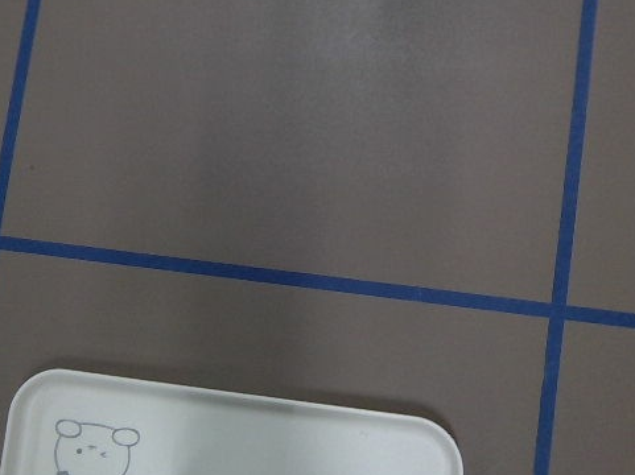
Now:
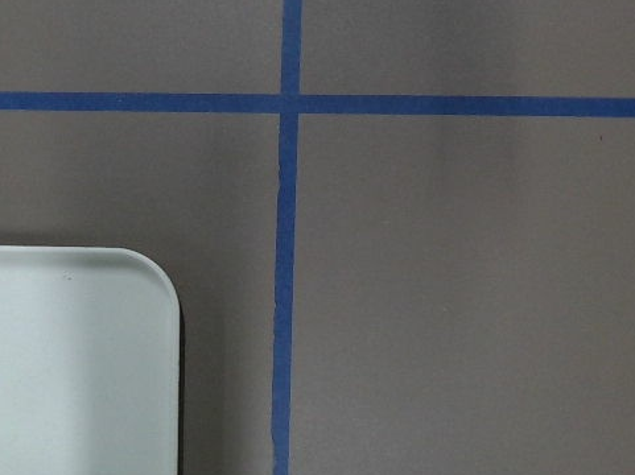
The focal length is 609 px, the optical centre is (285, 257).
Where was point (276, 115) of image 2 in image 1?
[546, 319]
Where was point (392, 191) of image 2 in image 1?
out of view
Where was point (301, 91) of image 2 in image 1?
[568, 303]
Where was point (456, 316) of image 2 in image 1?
out of view
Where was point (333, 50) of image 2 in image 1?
[596, 274]
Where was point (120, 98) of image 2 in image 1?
[420, 292]
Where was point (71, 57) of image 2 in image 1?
[383, 256]
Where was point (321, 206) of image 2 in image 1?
[577, 396]
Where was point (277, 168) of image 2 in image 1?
[544, 362]
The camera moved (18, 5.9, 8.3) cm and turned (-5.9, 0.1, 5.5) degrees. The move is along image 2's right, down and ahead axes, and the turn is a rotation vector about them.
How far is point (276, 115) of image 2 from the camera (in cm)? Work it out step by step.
Same point in image 1: (546, 319)
Lens distortion: small
Corrected for the turn = (546, 319) rotated by (5.9, -0.1, -5.5) degrees = (546, 231)
Disparity in x = 546 - 276 = 270 px
Pixels from centre = 546 - 285 = 261 px
Depth = (focal length · move right - pixels from centre · move ahead) / disparity = (609 · 18 - 261 · 8.3) / 270 = (10962 - 2166.3) / 270 = 8795.7 / 270 = 32.6 cm
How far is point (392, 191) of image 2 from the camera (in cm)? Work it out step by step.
Same point in image 1: out of view, so can't triangulate
Depth ≈ 32.4 cm
